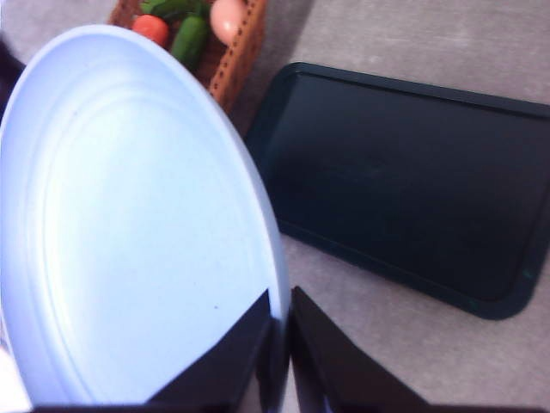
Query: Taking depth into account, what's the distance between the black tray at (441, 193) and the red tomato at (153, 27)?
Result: ~34.3 cm
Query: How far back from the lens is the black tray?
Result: ~29.9 cm
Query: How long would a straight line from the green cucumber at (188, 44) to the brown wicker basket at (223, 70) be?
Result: ~8.8 cm
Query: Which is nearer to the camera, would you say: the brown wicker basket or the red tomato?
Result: The brown wicker basket
